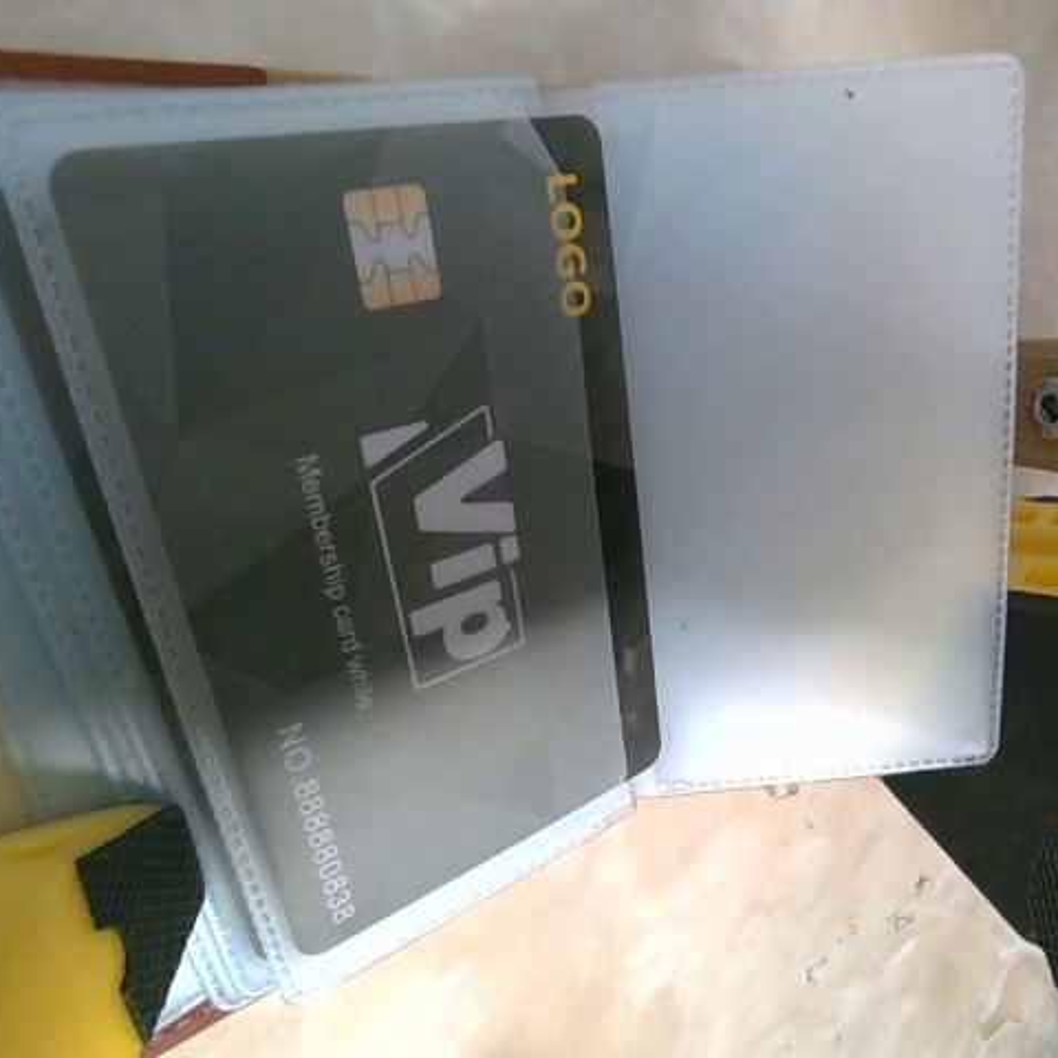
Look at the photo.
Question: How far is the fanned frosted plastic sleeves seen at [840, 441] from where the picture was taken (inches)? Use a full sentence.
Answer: The z-distance from the camera to the fanned frosted plastic sleeves seen at [840, 441] is 4.4 inches.

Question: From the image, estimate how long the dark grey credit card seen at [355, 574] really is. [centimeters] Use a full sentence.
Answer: In real life, the dark grey credit card seen at [355, 574] is about 8.3 centimeters long.

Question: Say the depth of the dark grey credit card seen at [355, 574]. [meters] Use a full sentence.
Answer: From where the picture was taken, the dark grey credit card seen at [355, 574] is about 0.088 meters away.

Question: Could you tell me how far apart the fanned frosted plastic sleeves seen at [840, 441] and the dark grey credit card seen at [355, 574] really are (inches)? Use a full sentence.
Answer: Measured in 3D, the distance from the fanned frosted plastic sleeves seen at [840, 441] to the dark grey credit card seen at [355, 574] is 2.5 inches.

